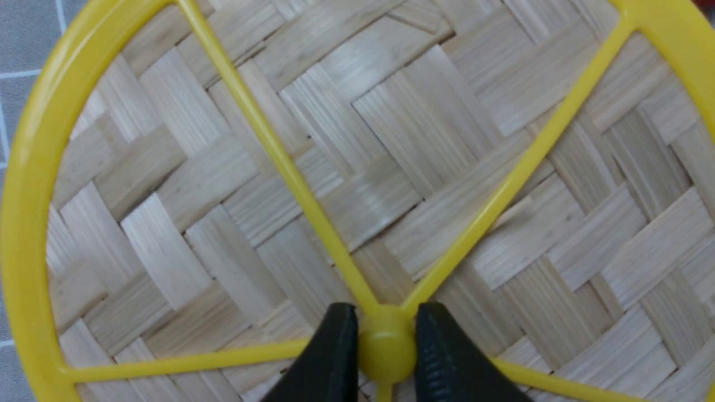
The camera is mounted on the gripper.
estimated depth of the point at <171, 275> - 12.7 cm
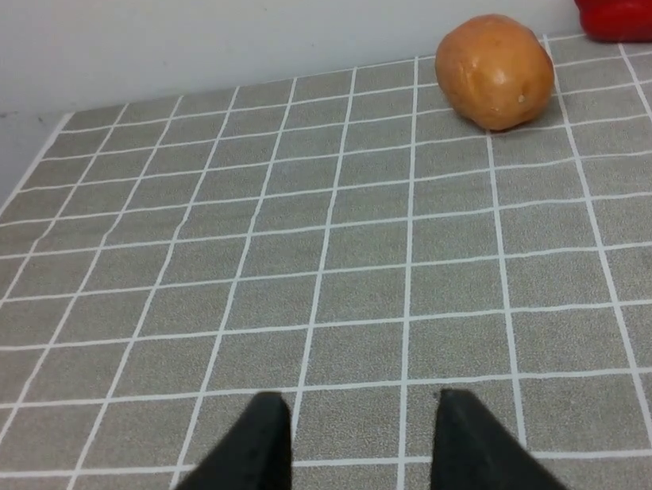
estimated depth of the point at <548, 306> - 32.0 cm
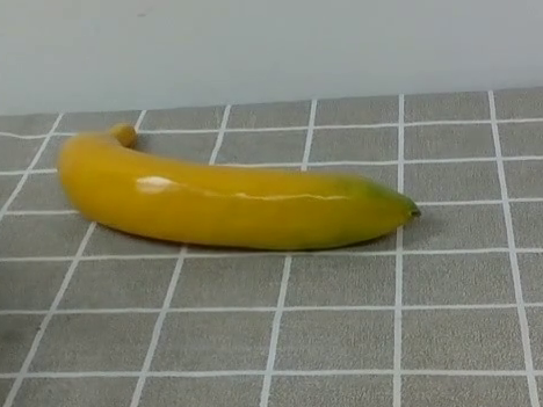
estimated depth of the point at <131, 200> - 45.5 cm
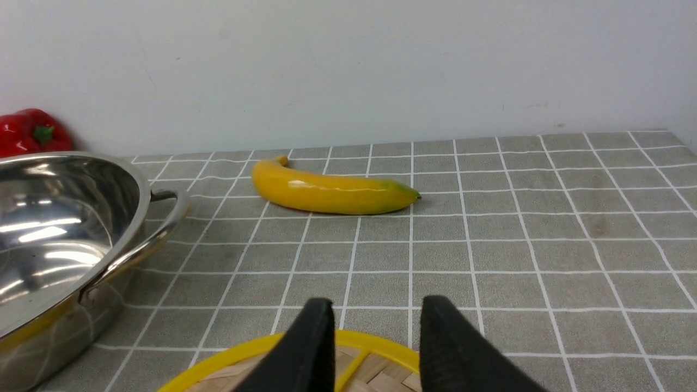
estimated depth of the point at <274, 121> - 57.3 cm
